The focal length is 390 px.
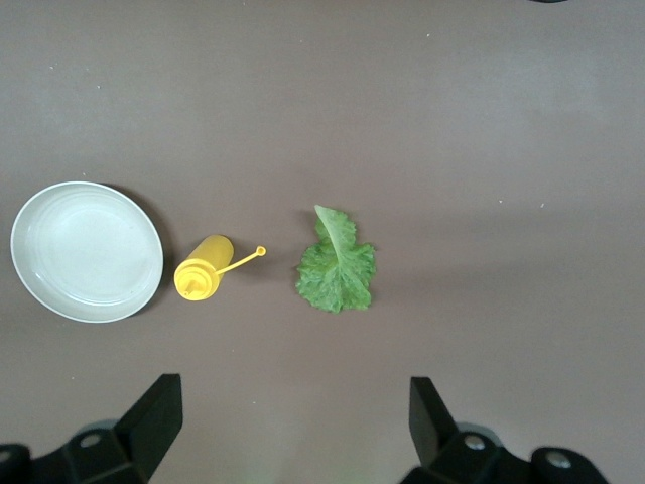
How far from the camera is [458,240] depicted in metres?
0.57

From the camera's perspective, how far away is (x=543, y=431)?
0.66 m

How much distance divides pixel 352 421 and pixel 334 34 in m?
0.58

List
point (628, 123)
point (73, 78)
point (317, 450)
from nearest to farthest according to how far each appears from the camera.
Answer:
point (73, 78) < point (628, 123) < point (317, 450)

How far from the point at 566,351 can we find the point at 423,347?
239 mm

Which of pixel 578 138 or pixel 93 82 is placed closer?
pixel 93 82

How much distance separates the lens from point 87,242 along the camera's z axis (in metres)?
0.54

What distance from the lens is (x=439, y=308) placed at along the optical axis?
59.8 centimetres

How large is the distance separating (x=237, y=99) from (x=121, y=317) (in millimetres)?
341

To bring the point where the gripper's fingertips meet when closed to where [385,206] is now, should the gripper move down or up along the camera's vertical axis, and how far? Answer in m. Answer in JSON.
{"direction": "up", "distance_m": 0.113}

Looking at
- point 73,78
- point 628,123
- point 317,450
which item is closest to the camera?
point 73,78

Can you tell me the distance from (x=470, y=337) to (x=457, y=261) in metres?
0.13

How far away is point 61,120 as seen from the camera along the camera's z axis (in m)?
0.50

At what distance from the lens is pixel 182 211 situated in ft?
1.77

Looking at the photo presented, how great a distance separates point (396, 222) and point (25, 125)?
51.1cm

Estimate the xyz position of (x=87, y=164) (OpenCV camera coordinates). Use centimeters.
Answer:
(-31.9, -10.6, 51.8)

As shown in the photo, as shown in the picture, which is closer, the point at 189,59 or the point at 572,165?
the point at 189,59

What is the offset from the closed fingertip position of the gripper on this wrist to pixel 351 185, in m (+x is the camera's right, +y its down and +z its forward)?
(0.047, -0.142, 0.382)

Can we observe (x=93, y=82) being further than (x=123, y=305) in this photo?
No

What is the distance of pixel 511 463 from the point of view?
102 millimetres

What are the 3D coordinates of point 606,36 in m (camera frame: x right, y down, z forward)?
(0.377, -0.278, 0.519)

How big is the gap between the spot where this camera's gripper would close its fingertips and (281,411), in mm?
510

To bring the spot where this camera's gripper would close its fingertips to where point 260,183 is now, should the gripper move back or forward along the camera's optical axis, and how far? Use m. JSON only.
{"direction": "forward", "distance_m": 0.374}

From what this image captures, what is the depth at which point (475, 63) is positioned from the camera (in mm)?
517

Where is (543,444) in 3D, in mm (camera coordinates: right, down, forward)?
(379, 348, 670)

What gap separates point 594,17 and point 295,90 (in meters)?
0.41

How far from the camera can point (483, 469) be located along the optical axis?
0.308 feet
